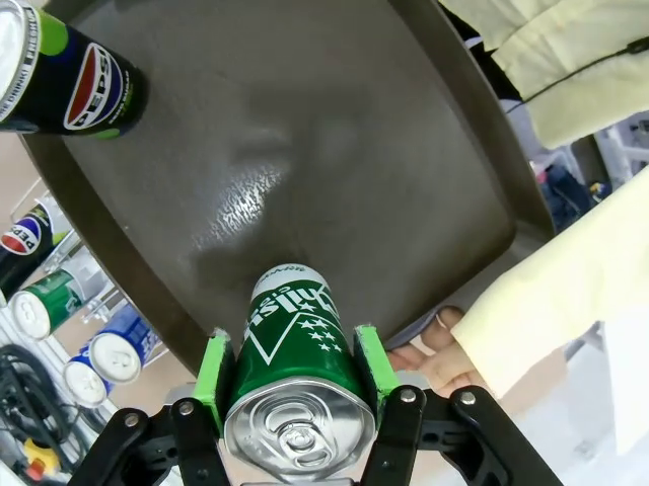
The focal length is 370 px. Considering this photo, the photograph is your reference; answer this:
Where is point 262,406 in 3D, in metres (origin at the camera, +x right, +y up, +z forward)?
(-0.016, -0.045, 0.102)

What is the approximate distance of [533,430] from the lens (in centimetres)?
120.6

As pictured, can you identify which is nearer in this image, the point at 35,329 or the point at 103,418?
the point at 35,329

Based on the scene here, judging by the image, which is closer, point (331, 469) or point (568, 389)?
point (331, 469)

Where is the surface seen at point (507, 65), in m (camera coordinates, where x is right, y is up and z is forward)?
(0.230, 0.229, 0.367)

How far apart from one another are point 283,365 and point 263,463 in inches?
1.41

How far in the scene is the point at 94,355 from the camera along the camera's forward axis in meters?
0.269

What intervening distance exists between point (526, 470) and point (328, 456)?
6.1cm

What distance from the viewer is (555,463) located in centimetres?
103.8

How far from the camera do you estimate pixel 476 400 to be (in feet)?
0.299

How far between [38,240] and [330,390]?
350 mm

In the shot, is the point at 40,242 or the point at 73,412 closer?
the point at 40,242

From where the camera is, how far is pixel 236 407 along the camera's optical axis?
0.334ft

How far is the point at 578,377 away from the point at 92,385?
5.507 feet

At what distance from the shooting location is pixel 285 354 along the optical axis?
0.114 metres

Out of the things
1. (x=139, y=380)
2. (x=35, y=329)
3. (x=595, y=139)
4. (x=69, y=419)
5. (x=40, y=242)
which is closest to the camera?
(x=35, y=329)

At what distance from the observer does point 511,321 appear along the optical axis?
21.0cm

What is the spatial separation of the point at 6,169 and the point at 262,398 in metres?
0.463

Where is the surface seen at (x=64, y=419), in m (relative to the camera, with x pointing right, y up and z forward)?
(-0.486, -0.318, 0.539)

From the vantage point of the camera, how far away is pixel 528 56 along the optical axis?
0.348m

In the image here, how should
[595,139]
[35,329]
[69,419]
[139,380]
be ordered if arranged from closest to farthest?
[35,329]
[139,380]
[69,419]
[595,139]

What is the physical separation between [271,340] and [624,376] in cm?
70.3

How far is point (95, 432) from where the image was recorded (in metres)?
0.572
